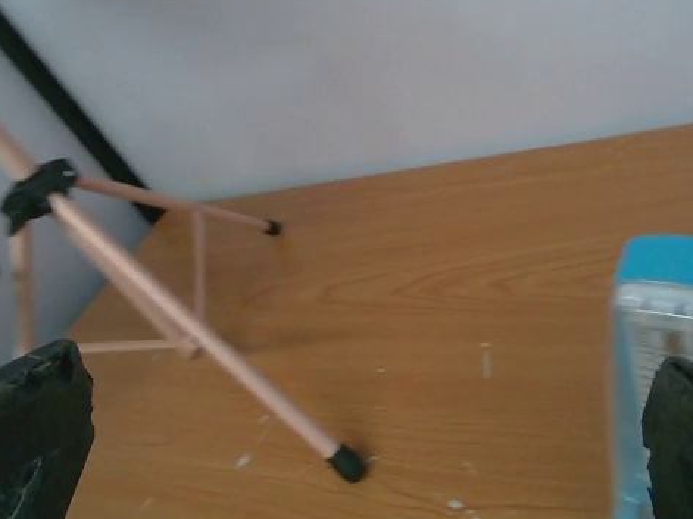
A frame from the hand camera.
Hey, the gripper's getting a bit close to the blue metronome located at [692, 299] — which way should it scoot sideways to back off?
left
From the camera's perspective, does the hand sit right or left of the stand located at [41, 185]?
right
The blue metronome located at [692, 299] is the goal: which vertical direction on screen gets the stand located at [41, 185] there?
down
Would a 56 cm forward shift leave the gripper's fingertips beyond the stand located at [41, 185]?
Yes.
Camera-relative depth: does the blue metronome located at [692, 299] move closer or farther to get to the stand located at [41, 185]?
farther
